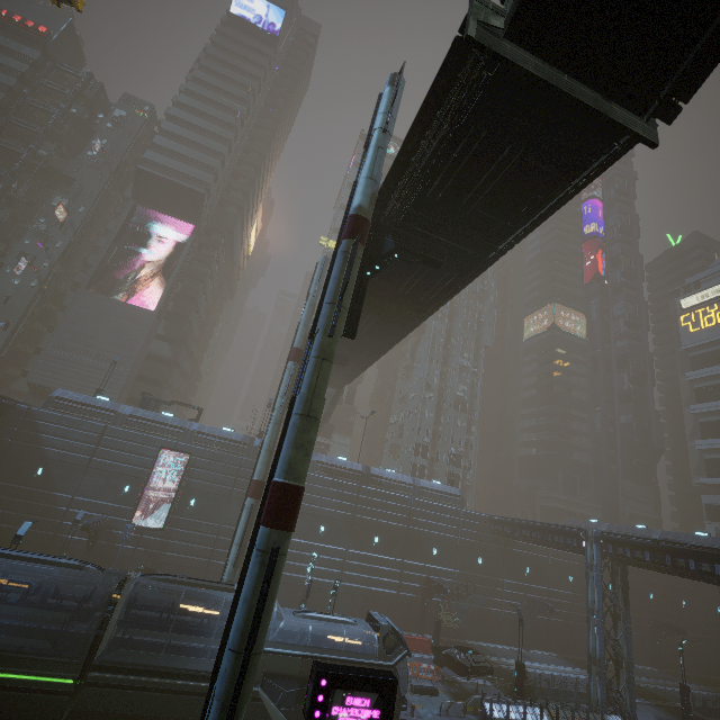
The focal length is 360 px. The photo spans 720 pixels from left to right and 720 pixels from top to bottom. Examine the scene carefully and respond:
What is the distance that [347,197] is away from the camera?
2862 inches

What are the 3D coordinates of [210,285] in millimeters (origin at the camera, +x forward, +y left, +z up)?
(58656, 24287, 12190)

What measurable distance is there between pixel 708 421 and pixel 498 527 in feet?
154

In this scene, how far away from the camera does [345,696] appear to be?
30.2 feet

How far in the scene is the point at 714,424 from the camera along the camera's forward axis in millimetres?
57625

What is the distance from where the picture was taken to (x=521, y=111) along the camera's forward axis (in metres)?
9.32

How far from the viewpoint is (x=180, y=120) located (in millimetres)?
52875

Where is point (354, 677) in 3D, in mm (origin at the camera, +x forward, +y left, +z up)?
(9297, 131, -8207)

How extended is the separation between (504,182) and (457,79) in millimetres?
3207

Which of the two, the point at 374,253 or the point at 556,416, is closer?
the point at 374,253

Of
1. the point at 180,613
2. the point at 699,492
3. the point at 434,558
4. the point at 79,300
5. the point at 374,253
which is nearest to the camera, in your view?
the point at 374,253

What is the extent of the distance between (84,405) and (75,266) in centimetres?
3173

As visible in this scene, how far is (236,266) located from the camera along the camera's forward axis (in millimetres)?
71188

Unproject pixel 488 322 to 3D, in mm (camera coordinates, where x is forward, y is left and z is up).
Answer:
(69438, -24846, 7269)

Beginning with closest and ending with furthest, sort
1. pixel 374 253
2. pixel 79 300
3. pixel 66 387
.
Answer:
pixel 374 253, pixel 66 387, pixel 79 300

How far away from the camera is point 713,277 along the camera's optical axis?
63812mm

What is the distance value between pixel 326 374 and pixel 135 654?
1518 cm

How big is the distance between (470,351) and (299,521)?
42.5 metres

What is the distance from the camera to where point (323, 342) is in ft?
35.3

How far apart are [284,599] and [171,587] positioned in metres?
9.57

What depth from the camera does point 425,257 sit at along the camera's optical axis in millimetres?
14070

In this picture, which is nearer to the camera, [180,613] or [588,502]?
[180,613]

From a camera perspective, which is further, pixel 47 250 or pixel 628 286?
pixel 628 286
